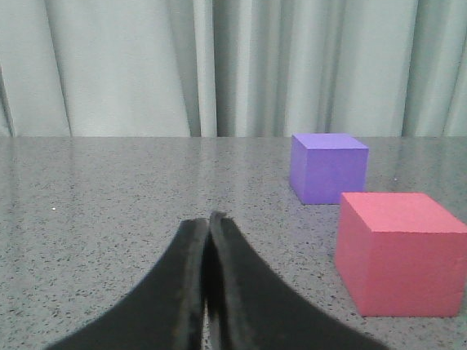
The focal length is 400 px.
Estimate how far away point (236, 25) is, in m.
0.648
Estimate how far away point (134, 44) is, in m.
0.627
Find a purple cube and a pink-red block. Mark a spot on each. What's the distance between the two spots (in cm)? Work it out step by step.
Purple cube: at (328, 161), depth ≈ 39.7 cm
Pink-red block: at (400, 256), depth ≈ 23.9 cm
Offset across the image ≈ 5.3 cm
Depth offset = 39.7 − 23.9 = 15.8 cm
Distance = √(offset across the image² + depth offset²) = √(5.3² + 15.8²) = 16.7 cm
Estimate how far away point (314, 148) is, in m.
0.393
